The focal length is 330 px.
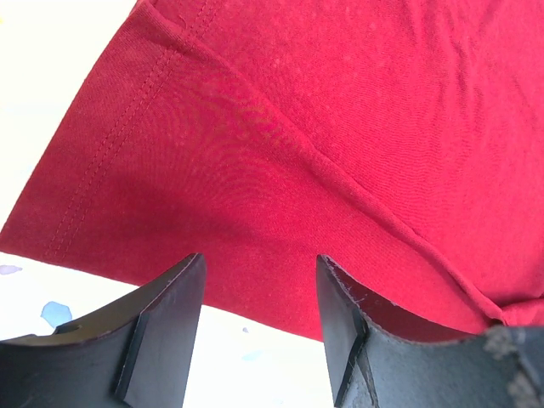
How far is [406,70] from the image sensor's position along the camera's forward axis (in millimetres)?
226

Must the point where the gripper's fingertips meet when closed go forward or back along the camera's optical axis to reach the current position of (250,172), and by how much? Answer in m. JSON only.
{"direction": "forward", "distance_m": 0.040}

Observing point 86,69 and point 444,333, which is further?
point 86,69

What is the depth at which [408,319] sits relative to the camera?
80 mm

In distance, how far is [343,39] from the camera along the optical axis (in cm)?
19.8

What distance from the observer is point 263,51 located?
0.18 metres

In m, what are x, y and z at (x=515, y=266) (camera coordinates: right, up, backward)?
(0.261, -0.065, -0.359)

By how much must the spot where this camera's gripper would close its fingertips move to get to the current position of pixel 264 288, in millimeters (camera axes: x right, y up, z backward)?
(0, -28, -63)

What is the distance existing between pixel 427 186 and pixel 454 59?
9.6 centimetres

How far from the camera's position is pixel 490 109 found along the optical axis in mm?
278

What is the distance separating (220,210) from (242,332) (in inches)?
3.34

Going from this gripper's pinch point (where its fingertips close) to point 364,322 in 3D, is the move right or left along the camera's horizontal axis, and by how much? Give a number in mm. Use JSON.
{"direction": "right", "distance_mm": 28}

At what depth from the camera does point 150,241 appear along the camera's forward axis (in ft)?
0.56

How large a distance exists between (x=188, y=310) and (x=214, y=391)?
0.416ft

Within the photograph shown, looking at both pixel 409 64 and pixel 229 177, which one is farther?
pixel 409 64

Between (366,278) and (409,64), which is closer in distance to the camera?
(409,64)

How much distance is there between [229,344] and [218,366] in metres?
0.02

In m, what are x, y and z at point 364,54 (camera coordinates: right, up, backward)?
(0.055, 0.096, -0.207)

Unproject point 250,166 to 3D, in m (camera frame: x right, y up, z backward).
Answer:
(-0.015, 0.023, -0.187)

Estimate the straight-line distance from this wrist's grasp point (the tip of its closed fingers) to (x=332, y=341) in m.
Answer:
0.05

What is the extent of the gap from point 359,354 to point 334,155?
6.10 inches

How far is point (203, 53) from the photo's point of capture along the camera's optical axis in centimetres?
16.2

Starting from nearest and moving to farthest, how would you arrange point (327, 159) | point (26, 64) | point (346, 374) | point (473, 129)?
point (346, 374)
point (26, 64)
point (327, 159)
point (473, 129)

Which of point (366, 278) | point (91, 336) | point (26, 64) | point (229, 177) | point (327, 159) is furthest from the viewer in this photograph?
point (366, 278)

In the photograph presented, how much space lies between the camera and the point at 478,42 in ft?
0.83

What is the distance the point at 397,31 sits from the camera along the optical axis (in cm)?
21.4

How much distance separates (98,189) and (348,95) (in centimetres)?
15.3
